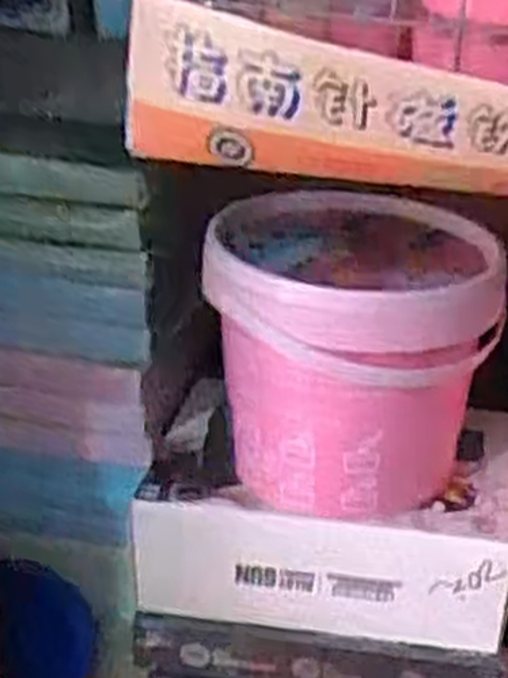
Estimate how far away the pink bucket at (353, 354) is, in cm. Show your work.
Edges: (353, 190), (353, 519)
True span ≈ 15.3 cm
Span in pixels = 519 − 190 = 329 px
Focal length ≈ 1060 px
Depth = focal length × true span / span in pixels = 1060 × 15.3 / 329 = 49.3 cm
